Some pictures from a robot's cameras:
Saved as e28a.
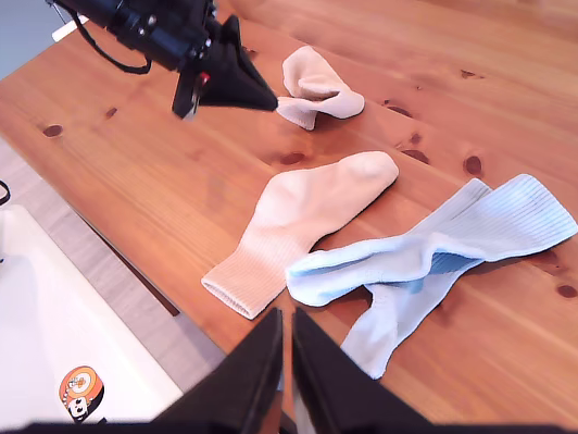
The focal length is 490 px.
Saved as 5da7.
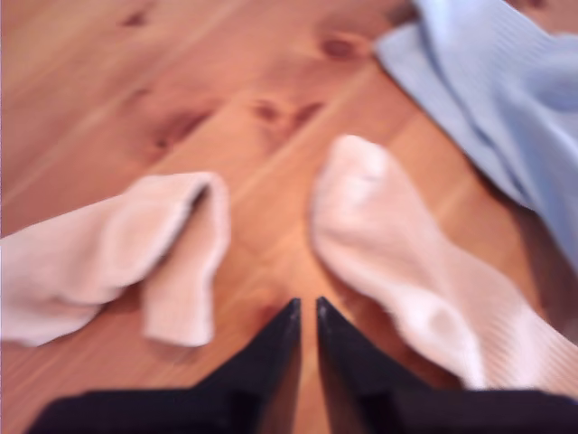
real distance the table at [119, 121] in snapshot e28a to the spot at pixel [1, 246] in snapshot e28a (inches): 9
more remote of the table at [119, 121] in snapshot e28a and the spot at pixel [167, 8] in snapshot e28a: table at [119, 121] in snapshot e28a
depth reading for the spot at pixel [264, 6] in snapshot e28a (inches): 29
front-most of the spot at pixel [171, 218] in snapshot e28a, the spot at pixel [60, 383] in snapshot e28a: spot at pixel [60, 383] in snapshot e28a
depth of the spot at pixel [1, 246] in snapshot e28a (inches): 21
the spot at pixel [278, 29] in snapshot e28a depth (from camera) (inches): 28
